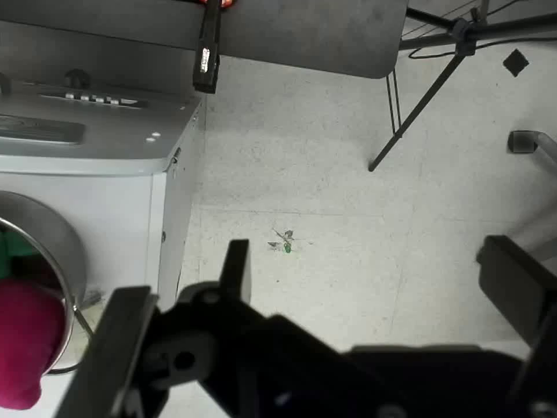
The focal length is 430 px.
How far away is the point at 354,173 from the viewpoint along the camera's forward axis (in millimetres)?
1100

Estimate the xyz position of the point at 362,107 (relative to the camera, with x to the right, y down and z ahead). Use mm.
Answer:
(211, -255, 1059)

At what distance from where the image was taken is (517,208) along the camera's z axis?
1.178 meters

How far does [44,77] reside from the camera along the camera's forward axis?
967mm

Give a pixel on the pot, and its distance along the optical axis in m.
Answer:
[62, 244], 0.256 m

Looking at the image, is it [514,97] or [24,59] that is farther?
[514,97]

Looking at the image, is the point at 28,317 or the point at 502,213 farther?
the point at 502,213

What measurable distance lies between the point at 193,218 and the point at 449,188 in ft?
2.251

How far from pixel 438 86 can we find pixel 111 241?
0.676 meters

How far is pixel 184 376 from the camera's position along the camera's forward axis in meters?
0.115

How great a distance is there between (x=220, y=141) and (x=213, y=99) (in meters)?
0.101

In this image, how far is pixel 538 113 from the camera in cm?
111.8

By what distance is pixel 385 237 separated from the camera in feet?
3.780

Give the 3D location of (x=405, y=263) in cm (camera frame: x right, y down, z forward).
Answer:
(35.5, 15.1, 117.7)

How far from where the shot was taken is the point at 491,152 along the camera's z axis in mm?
1128

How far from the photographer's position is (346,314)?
1.200m

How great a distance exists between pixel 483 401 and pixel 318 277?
1094 mm

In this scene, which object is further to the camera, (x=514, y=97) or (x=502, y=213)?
(x=502, y=213)
